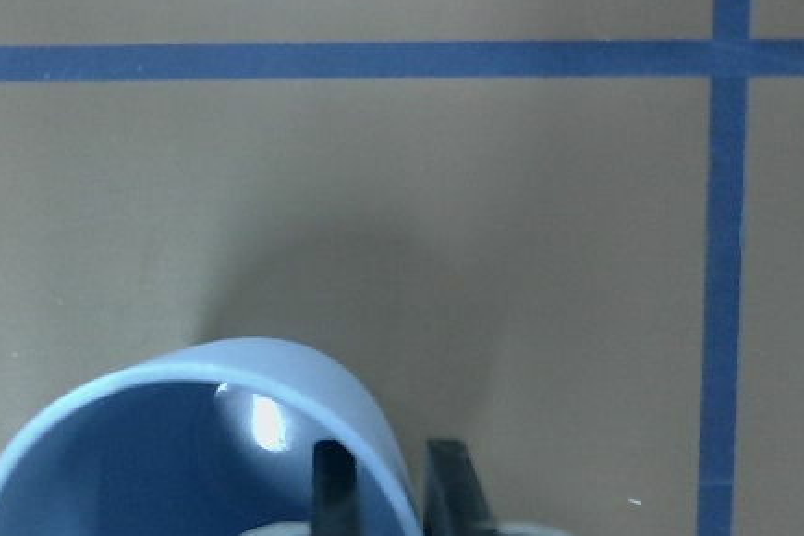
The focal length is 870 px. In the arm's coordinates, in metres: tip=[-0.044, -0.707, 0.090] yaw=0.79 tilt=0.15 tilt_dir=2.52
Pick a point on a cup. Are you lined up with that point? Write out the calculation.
Cup: at (178, 451)
Going straight down, the gripper lands at: (393, 497)
Gap right in the image ≈ -0.054 m
Gap up in the image ≈ -0.007 m (measured in the arm's xy plane; from this camera angle, the point appears above the landing spot)
Image right, in the arm's axes = (cos(yaw), sin(yaw)) = (cos(0.79), sin(0.79)) = (0.704, 0.710)
Image up, in the arm's axes = (-sin(yaw), cos(yaw)) = (-0.710, 0.704)
Move = gap right × image right + gap up × image up = -0.054 × (0.704, 0.710) + (-0.007) × (-0.710, 0.704) = (-0.033, -0.043) m
Target = tip + move = (-0.044, -0.707) + (-0.033, -0.043) = (-0.077, -0.750) m
Distance to move = √((-0.033)² + (-0.043)²) = 0.054 m
Lined up (within 0.02 m)? 0.054 ≥ 0.02, so no
